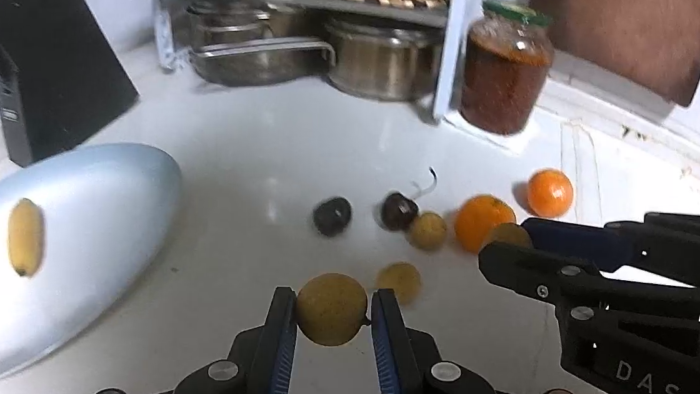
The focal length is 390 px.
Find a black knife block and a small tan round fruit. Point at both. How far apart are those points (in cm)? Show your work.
Black knife block: pixel (62, 83), depth ≈ 31.8 cm
Small tan round fruit: pixel (332, 301), depth ≈ 11.1 cm
Gap in the image plane ≈ 32.6 cm
Depth gap = 31.8 - 11.1 = 20.7 cm
Total distance = √(gap in the image plane² + depth gap²) = √(32.6² + 20.7²) = 38.6 cm
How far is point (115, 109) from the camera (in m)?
0.406
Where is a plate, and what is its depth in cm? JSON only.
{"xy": [110, 202], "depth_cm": 29.6}
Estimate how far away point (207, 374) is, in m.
0.074
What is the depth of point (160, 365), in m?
0.197
